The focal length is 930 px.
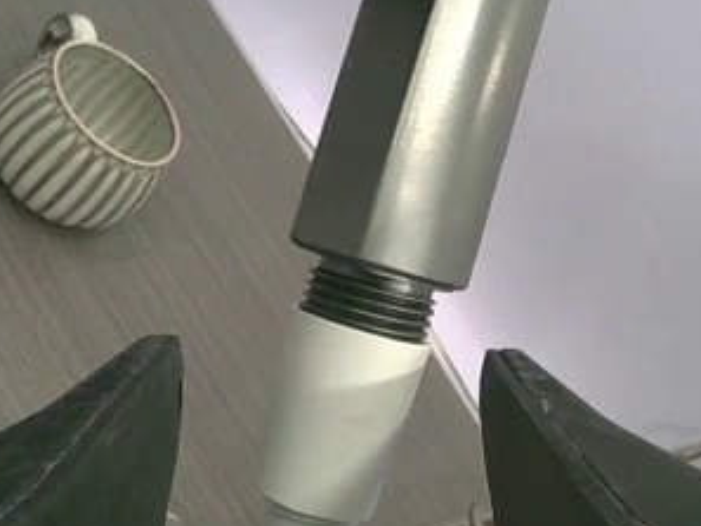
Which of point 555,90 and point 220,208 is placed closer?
point 220,208

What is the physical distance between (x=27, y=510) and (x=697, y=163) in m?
0.669

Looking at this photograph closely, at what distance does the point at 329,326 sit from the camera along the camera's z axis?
137 mm

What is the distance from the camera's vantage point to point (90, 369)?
502mm

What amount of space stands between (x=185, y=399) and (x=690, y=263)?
0.394 meters

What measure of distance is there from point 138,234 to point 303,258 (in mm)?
153

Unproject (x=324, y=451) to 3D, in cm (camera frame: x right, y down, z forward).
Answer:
(-0.4, 2.8, 13.9)

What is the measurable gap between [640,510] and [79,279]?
1.585 feet

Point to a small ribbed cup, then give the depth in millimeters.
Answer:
(81,135), 481 millimeters

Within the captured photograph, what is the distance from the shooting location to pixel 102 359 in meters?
0.512

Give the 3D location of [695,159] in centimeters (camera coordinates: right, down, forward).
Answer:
(25.3, -7.6, 67.9)

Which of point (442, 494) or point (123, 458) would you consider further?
point (442, 494)

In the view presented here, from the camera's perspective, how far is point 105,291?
1.764 feet

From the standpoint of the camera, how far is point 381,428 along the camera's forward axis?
0.140 meters

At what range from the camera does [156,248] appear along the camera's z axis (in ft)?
1.925

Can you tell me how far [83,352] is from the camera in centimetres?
50.5

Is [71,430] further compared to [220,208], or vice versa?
[220,208]

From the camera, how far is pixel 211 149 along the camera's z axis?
0.683 meters
